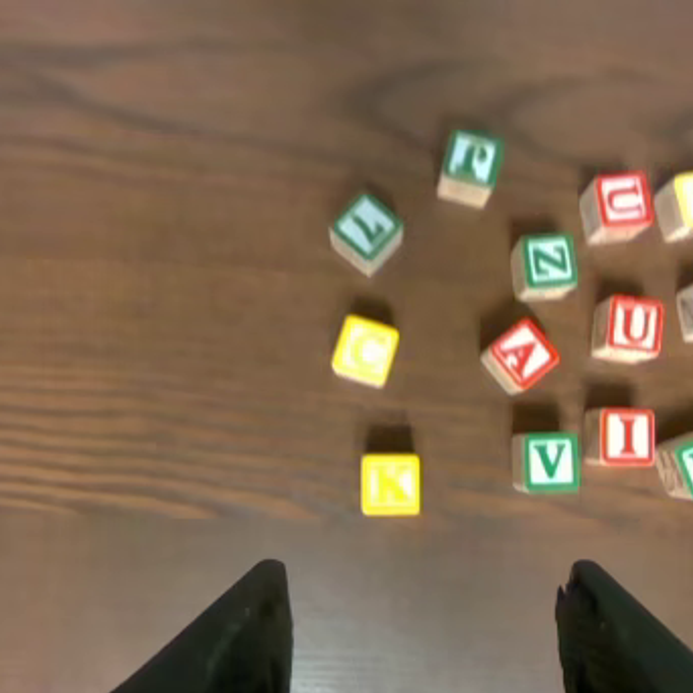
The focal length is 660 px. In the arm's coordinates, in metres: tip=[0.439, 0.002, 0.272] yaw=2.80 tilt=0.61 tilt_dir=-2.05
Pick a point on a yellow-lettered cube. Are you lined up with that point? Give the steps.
Yellow-lettered cube: at (367, 337)
Going straight down, the gripper lands at: (369, 500)
Error right in the picture ≈ -0.003 m
Error up in the picture ≈ 0.085 m
Picture right, in the arm's axes = (cos(yaw), sin(yaw)) = (cos(2.80), sin(2.80)) = (-0.942, 0.335)
Picture up, in the arm's axes = (-sin(yaw), cos(yaw)) = (-0.335, -0.942)
Move = error right × picture right + error up × picture up = -0.003 × (-0.942, 0.335) + 0.085 × (-0.335, -0.942) = (-0.026, -0.081) m
New position = tip + move = (0.439, 0.002) + (-0.026, -0.081) = (0.413, -0.079) m
Length of the move = √((-0.026)² + (-0.081)²) = 0.085 m
Lined up (within 0.02 m)? 0.085 ≥ 0.02, so no
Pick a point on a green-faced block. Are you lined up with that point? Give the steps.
Green-faced block: at (548, 452)
Going straight down, the gripper lands at: (369, 500)
Error right in the picture ≈ 0.094 m
Error up in the picture ≈ 0.025 m
Picture right, in the arm's axes = (cos(yaw), sin(yaw)) = (cos(2.80), sin(2.80)) = (-0.942, 0.335)
Picture up, in the arm's axes = (-sin(yaw), cos(yaw)) = (-0.335, -0.942)
Move = error right × picture right + error up × picture up = 0.094 × (-0.942, 0.335) + 0.025 × (-0.335, -0.942) = (-0.097, 0.008) m
New position = tip + move = (0.439, 0.002) + (-0.097, 0.008) = (0.342, 0.010) m
Length of the move = √((-0.097)² + 0.008²) = 0.097 m
Lined up (within 0.02 m)? 0.097 ≥ 0.02, so no
